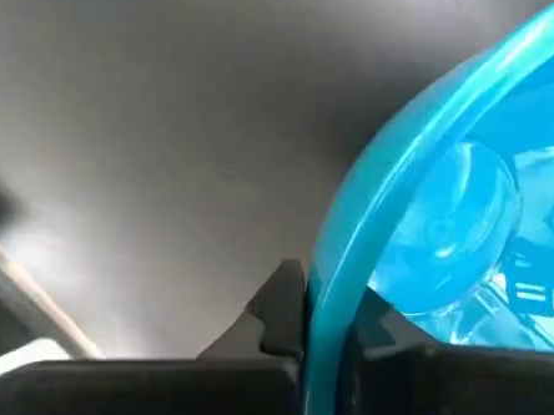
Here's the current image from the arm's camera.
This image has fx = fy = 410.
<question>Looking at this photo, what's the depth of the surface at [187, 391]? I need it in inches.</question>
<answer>1.4 in.</answer>
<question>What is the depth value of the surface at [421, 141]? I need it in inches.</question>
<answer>2.7 in.</answer>
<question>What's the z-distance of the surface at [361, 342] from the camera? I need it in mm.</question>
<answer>63 mm.</answer>
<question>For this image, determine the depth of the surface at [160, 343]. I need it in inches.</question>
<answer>8.5 in.</answer>
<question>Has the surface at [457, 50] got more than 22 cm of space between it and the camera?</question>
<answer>No.</answer>
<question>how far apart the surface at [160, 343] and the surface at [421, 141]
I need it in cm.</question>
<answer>19.0 cm.</answer>
